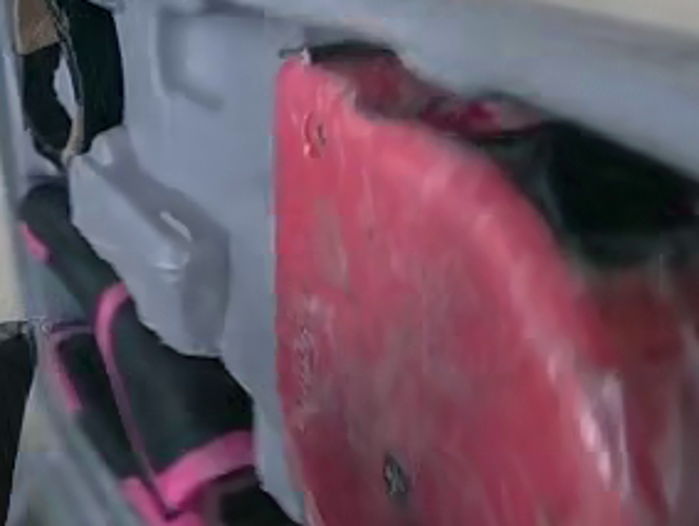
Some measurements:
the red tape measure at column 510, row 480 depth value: 66 millimeters
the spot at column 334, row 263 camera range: 84 millimeters
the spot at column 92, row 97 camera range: 167 millimeters
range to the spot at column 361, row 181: 76 millimeters
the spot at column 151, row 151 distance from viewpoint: 155 millimeters
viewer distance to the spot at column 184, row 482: 138 millimeters
